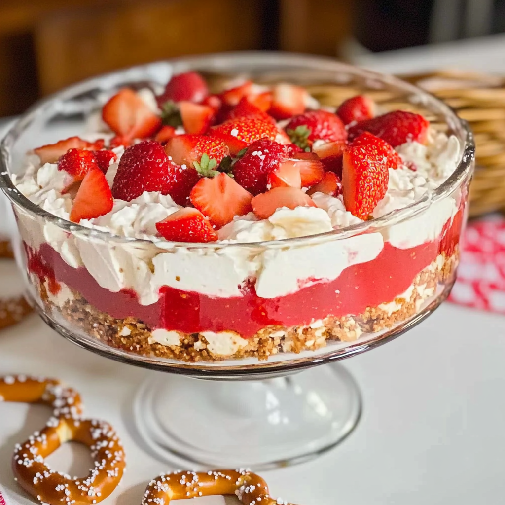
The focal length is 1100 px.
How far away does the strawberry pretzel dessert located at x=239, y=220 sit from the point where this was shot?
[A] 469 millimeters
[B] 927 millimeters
[A] 469 millimeters
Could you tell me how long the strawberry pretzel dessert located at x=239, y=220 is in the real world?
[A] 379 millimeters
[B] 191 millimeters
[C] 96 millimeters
[B] 191 millimeters
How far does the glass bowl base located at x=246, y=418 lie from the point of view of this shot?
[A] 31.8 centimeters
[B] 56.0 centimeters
[B] 56.0 centimeters
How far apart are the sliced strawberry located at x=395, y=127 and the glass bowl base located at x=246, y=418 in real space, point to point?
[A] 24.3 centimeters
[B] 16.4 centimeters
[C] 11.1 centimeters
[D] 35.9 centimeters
[B] 16.4 centimeters
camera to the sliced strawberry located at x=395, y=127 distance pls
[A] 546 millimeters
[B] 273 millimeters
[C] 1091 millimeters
[A] 546 millimeters
